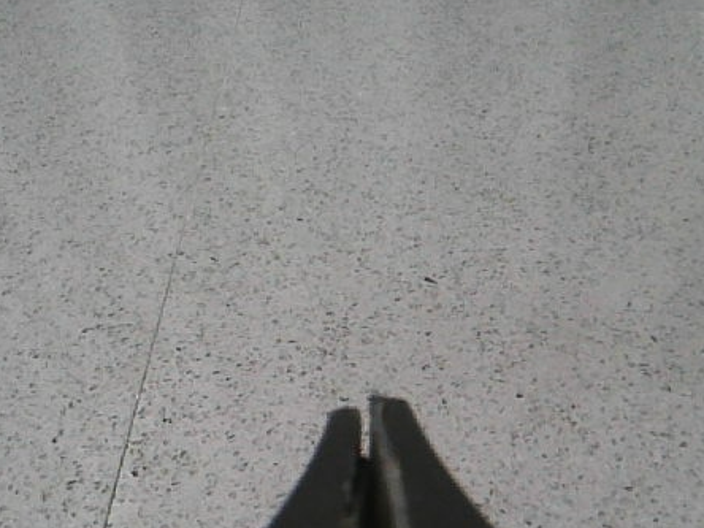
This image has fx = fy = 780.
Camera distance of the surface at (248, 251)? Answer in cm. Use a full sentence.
Measured from the camera, the surface at (248, 251) is 39 cm away.
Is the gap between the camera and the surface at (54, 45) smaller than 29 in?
Yes
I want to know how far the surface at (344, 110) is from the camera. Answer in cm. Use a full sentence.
Along the camera's viewing axis, the surface at (344, 110) is 48 cm out.
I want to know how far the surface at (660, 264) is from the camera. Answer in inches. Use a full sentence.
The distance between the lens and the surface at (660, 264) is 15 in.
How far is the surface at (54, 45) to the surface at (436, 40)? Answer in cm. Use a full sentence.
The actual distance between the surface at (54, 45) and the surface at (436, 40) is close to 27 cm.
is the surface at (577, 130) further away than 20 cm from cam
Yes
